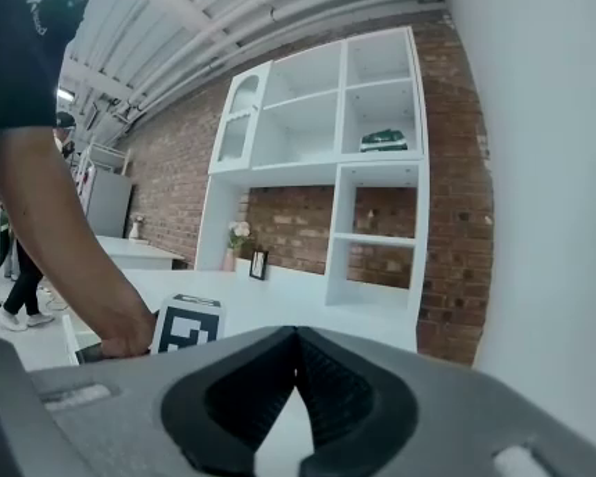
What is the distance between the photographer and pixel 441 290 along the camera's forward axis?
817 mm

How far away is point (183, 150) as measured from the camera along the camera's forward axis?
6.259ft

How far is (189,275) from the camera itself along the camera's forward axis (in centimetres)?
97.4

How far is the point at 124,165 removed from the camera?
2.724 meters

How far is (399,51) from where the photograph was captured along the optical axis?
73.9 cm

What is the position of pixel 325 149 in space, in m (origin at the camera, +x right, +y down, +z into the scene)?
(0.148, -0.482, 1.063)

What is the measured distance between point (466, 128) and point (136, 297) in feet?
4.284

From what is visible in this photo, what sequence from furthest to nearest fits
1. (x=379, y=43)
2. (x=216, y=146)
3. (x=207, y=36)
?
1. (x=207, y=36)
2. (x=216, y=146)
3. (x=379, y=43)

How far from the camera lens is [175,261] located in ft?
5.549

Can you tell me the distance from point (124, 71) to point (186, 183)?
255.4cm

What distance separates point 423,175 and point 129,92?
4410mm

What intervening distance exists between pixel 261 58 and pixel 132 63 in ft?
7.238

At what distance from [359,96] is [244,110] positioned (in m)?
0.612

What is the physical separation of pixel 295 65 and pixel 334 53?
23.9 cm

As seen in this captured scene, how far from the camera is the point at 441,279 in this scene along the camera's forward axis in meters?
0.821

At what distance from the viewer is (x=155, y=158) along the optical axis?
223.3cm

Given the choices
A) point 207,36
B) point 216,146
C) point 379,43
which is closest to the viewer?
point 379,43

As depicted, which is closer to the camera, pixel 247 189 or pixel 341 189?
pixel 341 189

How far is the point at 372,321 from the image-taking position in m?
0.622

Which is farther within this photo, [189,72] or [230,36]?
[189,72]

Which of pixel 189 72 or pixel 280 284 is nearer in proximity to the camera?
pixel 280 284

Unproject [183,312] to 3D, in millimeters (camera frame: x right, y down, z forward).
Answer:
(-101, 68, 170)

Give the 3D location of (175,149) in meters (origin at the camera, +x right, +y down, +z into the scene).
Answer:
(-1.372, -0.971, 2.002)
